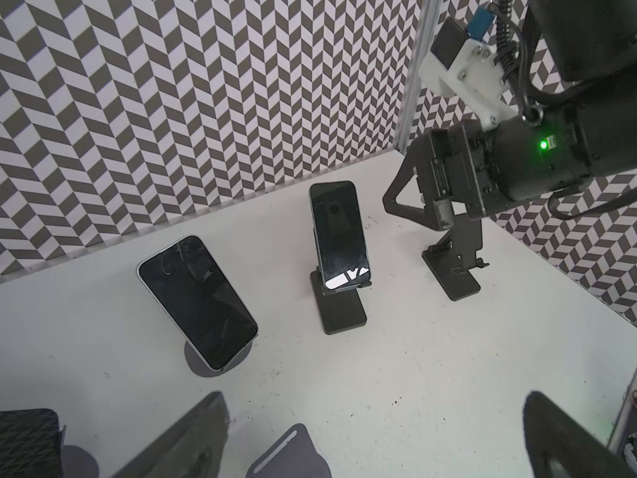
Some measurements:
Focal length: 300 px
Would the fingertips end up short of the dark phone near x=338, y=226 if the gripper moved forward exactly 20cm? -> Yes
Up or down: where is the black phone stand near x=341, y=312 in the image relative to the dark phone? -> Down
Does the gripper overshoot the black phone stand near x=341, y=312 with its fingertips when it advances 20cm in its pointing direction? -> No
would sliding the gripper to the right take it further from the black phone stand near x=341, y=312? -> Yes
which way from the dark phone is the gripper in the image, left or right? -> Right
